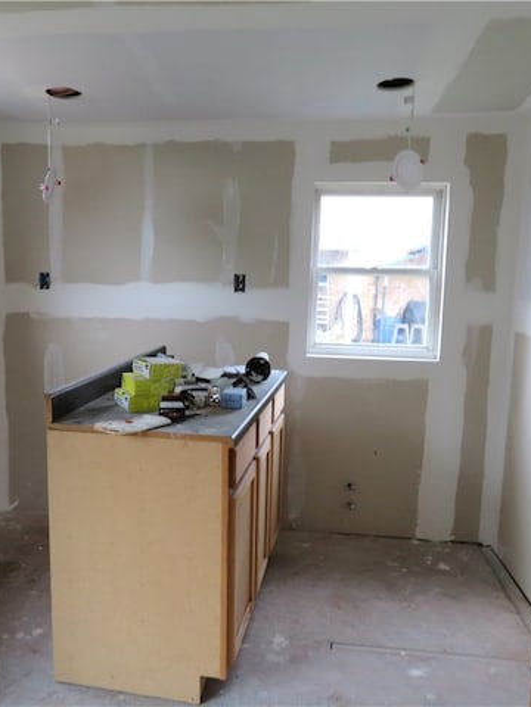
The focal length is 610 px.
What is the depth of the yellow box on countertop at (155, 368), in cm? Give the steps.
Edge pixels: (132, 366), (185, 366)
Actual size: about 21.0 cm
Size in pixels = 185 - 132 = 53 px
Distance = focal length * actual size / size in pixels = 610 * 21.0 / 53 = 241.7 cm
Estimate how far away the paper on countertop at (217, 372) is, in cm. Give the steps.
Edge pixels: (191, 372), (244, 373)
Actual size: about 26.5 cm
Size in pixels = sqrt((244 - 191)^2 + (373 - 372)^2) = 53 px
Distance = focal length * actual size / size in pixels = 610 * 26.5 / 53 = 305.0 cm
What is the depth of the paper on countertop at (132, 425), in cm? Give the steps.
Edge pixels: (97, 430), (169, 419)
Actual size: about 24.9 cm
Size in pixels = sqrt((169 - 97)^2 + (430 - 419)^2) = 73 px
Distance = focal length * actual size / size in pixels = 610 * 24.9 / 73 = 208.1 cm
